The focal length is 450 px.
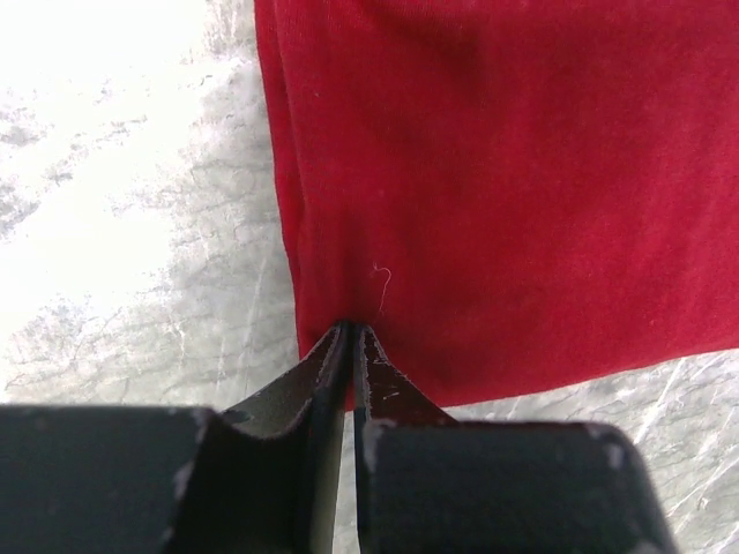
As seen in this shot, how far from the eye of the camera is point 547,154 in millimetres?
144

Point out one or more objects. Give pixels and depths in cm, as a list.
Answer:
- table (105, 70): 11.0 cm
- red t-shirt (507, 173): 14.4 cm

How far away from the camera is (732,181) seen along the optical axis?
161mm

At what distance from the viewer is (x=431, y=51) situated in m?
0.125

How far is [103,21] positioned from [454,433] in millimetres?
124

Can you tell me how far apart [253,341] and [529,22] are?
12.7 centimetres

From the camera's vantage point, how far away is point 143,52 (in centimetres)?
11.0

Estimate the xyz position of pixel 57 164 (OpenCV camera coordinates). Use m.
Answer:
(-0.080, -0.030, 0.115)

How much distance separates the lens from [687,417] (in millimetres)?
222

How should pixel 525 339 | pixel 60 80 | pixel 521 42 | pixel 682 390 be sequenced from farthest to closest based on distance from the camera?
pixel 682 390, pixel 525 339, pixel 521 42, pixel 60 80

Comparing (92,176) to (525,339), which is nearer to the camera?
(92,176)

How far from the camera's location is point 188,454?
0.032 meters

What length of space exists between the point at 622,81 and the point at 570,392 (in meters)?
0.124

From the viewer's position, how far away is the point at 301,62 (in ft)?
0.384

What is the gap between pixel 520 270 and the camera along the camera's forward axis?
0.156 meters

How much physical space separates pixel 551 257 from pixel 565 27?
0.071 metres

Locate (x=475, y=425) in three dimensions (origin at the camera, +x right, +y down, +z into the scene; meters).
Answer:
(0.008, 0.011, 0.034)

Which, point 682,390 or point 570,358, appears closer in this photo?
point 570,358
